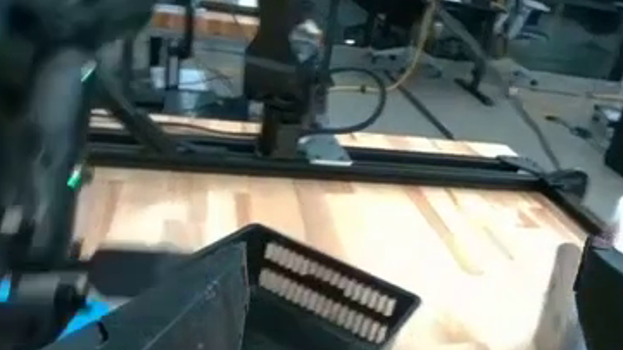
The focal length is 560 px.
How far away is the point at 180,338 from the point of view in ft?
0.255

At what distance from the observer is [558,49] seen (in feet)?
15.453

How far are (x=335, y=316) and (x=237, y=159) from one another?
29.0cm

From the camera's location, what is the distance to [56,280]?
0.272 meters

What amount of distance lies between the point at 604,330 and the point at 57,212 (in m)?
0.251

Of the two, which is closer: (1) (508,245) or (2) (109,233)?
(2) (109,233)

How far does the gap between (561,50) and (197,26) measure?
4.100 m

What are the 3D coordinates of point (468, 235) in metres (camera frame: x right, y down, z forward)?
(0.175, 0.067, 0.609)

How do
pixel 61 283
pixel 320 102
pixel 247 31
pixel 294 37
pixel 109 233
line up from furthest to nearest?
1. pixel 247 31
2. pixel 320 102
3. pixel 294 37
4. pixel 109 233
5. pixel 61 283

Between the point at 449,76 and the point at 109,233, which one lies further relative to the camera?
the point at 449,76

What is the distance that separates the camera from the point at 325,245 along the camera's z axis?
0.552 metres

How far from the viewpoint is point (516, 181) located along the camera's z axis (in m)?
0.741

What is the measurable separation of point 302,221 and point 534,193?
0.350 metres

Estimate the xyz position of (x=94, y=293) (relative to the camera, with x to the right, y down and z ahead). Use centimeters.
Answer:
(-10.1, 5.6, 27.3)

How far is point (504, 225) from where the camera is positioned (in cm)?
64.3

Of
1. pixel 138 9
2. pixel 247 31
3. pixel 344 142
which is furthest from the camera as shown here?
pixel 247 31

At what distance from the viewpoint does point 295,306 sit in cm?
44.7

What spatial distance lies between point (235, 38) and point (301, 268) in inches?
50.39

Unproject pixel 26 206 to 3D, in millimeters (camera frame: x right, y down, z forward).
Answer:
(-125, 14, 261)

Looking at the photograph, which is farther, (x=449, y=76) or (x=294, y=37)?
(x=449, y=76)

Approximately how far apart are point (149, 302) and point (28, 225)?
0.672 feet

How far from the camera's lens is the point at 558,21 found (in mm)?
4653

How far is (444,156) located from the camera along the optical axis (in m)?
0.790
